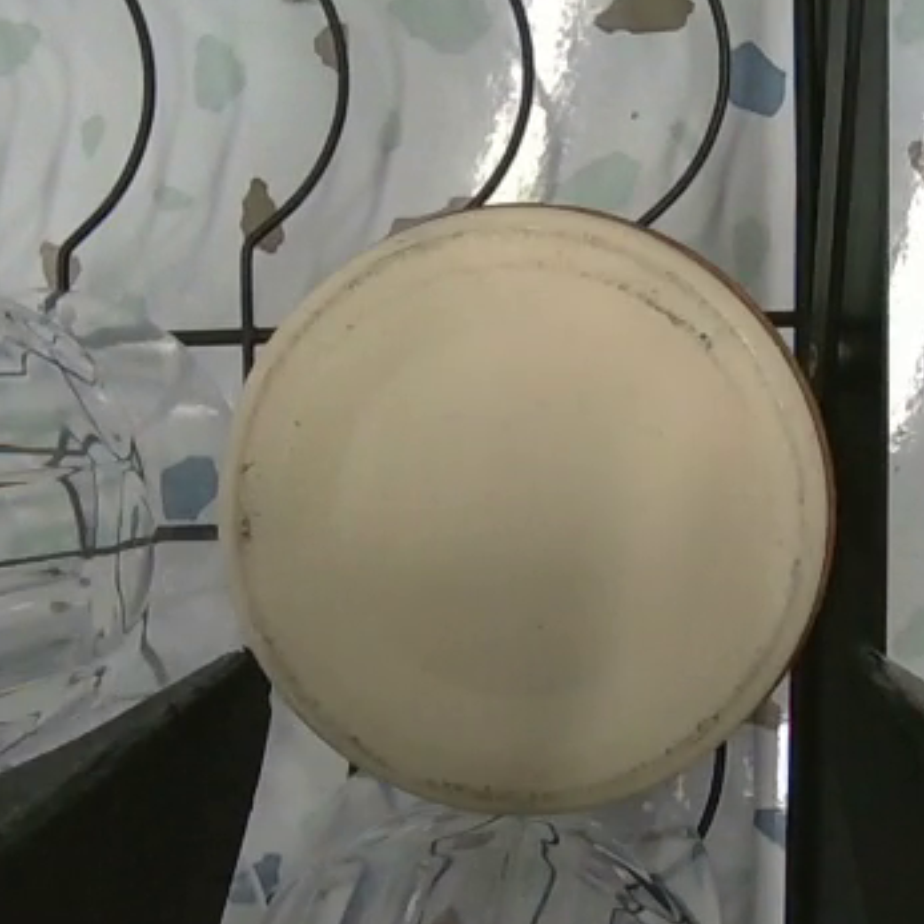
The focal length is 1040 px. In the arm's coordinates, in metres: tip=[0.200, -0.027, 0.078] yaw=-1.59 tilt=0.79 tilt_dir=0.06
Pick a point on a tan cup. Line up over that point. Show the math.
Tan cup: pixel (531, 507)
Going straight down, the gripper lands at: (550, 664)
Gap right in the picture ≈ 0.003 m
Gap up in the picture ≈ 0.025 m
Picture right, in the arm's axes = (cos(yaw), sin(yaw)) = (cos(-1.59), sin(-1.59)) = (-0.019, -1.000)
Picture up, in the arm's axes = (-sin(yaw), cos(yaw)) = (1.000, -0.019)
Move = gap right · picture right + gap up · picture up = 0.003 · (-0.019, -1.000) + 0.025 · (1.000, -0.019) = (0.025, -0.003) m
Target = tip + move = (0.200, -0.027) + (0.025, -0.003) = (0.225, -0.030) m
Length of the move = √(0.025² + (-0.003)²) = 0.025 m
Already lined up (within 0.02 m)? 0.025 ≥ 0.02, so no
